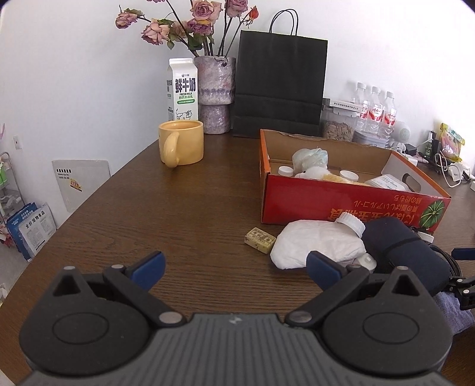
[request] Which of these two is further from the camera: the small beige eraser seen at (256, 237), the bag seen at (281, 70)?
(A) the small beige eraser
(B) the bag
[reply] (B) the bag
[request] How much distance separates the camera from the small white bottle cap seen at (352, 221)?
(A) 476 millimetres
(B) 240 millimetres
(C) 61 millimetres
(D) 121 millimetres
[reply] (B) 240 millimetres
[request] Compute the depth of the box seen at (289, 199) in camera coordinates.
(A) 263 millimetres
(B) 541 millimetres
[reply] (A) 263 millimetres
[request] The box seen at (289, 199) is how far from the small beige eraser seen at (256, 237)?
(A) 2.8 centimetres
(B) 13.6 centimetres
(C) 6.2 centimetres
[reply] (C) 6.2 centimetres
